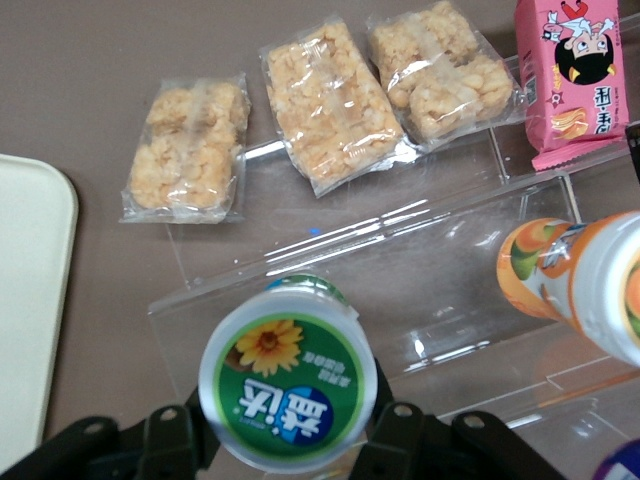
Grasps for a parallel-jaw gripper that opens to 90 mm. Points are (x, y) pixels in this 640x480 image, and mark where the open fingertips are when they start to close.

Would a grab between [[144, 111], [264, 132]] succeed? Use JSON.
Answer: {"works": true}

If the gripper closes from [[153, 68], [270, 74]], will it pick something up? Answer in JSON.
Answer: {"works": false, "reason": "slips"}

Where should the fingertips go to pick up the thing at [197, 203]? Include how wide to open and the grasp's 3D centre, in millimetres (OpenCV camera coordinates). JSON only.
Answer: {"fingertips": [[133, 139], [260, 145]], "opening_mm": 89, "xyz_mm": [-88, -68, 265]}

